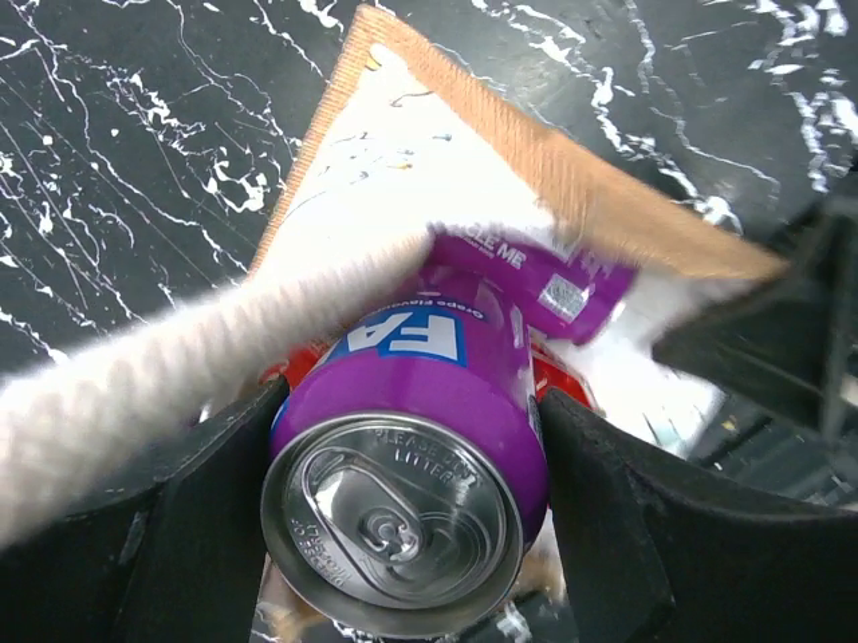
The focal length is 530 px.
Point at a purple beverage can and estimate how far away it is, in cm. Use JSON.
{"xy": [406, 488], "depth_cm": 10.2}
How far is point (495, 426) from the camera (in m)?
0.105
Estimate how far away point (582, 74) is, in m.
0.309
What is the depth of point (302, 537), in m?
0.111
